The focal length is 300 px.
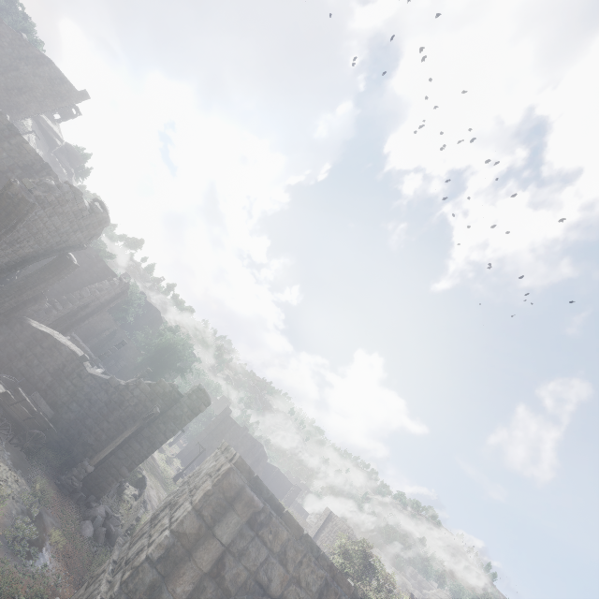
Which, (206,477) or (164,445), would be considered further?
(164,445)

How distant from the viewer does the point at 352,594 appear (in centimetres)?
840

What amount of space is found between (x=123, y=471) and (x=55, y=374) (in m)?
5.99

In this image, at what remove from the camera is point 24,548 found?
28.6 feet

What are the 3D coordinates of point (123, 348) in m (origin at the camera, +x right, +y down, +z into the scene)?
(-24.56, 6.84, 41.69)

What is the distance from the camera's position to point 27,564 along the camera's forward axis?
8.50 meters

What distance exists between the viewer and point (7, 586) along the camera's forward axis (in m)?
7.61

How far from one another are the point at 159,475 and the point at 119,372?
15.9 meters

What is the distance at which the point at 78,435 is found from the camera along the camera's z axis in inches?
594

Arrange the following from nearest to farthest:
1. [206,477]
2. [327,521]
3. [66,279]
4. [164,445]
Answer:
[206,477], [66,279], [327,521], [164,445]

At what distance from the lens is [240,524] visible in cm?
741

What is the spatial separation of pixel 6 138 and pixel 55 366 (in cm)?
1242

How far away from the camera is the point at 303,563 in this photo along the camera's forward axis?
792cm

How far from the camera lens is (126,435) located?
14.4 metres

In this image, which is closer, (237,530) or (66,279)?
(237,530)

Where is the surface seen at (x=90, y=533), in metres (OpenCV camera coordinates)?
(-8.57, 9.60, 12.27)

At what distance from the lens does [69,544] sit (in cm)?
1077

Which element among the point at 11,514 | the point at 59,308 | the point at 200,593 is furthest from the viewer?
the point at 59,308

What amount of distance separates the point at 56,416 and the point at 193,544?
12.2 meters

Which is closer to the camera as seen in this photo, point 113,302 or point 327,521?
point 113,302

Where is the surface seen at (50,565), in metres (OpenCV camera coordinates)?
(-7.64, 8.16, 9.18)

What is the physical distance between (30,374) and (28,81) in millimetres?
51173

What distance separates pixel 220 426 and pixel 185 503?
54162 millimetres
